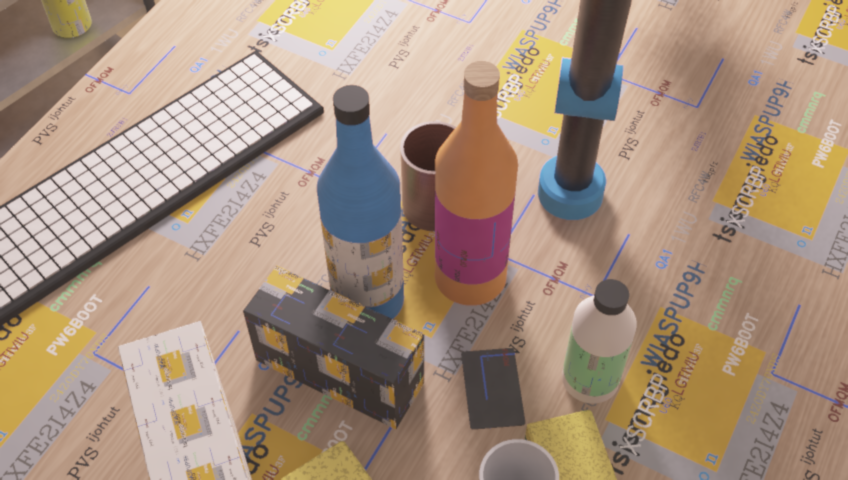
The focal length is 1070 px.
(1) What depth does the camera see the card at pixel (x=492, y=388) at?
A. 2.1 metres B. 1.1 metres
Solution: B
(2) How long would a straight line from point (x=311, y=392) to the bottle at pixel (x=361, y=211) be?
A. 0.7 metres B. 0.1 metres C. 0.4 metres D. 0.2 metres
Solution: D
(3) Estimate depth: point (x=325, y=120).
A. 5.5 metres B. 11.5 metres C. 1.3 metres D. 2.6 metres
Solution: C
(4) How far does the keyboard at pixel (x=143, y=177) lie from the point of view of this shot?
A. 2.9 metres B. 0.8 metres C. 1.9 metres D. 1.2 metres
Solution: D
(5) Please report the distance between the lens and point (x=380, y=140).
A. 2.4 metres B. 1.2 metres
Solution: B
(6) Which one is deeper in the image, the box at pixel (x=336, y=346) or point (x=405, y=18)?
A. the box at pixel (x=336, y=346) B. point (x=405, y=18)
Solution: B
(7) Relative to the camera, is the bottle at pixel (x=361, y=211) nearer than point (x=12, y=114)?
A. No B. Yes
Solution: B
